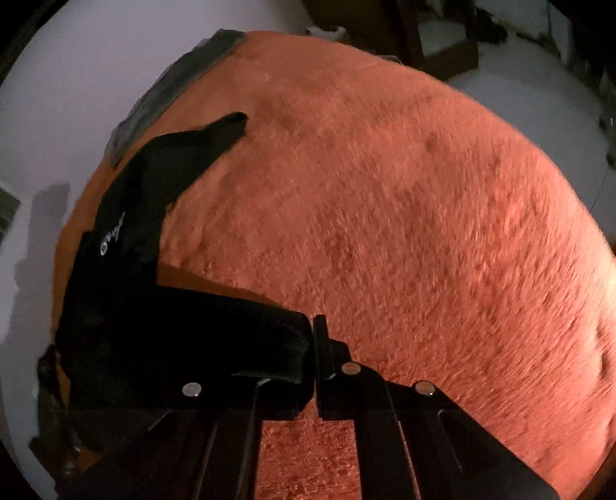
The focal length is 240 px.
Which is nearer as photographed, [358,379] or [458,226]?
[358,379]

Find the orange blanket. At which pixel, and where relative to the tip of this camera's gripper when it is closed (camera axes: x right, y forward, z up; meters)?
(424, 230), offset (0.063, -0.010, 0.053)

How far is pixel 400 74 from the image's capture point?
17.0 centimetres

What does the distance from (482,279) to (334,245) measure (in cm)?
8.6

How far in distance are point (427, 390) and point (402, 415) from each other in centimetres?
1.2

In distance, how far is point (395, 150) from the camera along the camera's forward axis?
143 millimetres

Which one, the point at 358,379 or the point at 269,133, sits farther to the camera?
the point at 269,133

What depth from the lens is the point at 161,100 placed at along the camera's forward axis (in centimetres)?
43.9

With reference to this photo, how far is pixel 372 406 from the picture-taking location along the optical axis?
6.1 cm

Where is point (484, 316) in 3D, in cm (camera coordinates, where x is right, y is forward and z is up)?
(8.7, 9.1, -2.8)

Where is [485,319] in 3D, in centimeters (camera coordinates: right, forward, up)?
(8.8, 9.1, -2.9)

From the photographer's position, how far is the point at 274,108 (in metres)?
0.216

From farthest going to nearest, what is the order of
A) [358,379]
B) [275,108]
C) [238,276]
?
[275,108], [238,276], [358,379]

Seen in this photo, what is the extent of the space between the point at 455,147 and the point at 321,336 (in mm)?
147

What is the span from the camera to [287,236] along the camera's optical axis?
152 mm

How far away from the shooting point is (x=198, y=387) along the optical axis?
0.223 feet

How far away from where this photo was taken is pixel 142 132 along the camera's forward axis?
42.8 centimetres

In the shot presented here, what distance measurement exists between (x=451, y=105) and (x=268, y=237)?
0.601ft

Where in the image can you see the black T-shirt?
(185,326)
